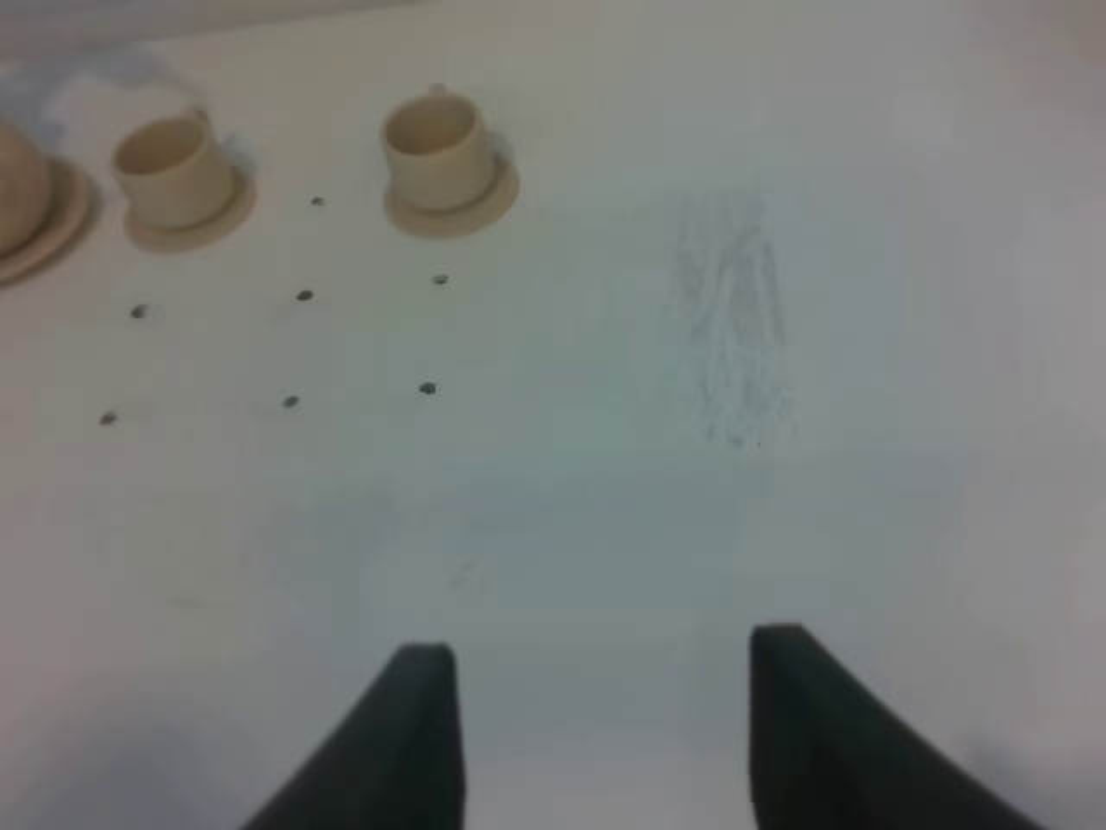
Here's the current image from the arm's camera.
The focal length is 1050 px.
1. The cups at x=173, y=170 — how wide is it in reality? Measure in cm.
5.4
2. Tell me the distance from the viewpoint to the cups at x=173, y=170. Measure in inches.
21.4
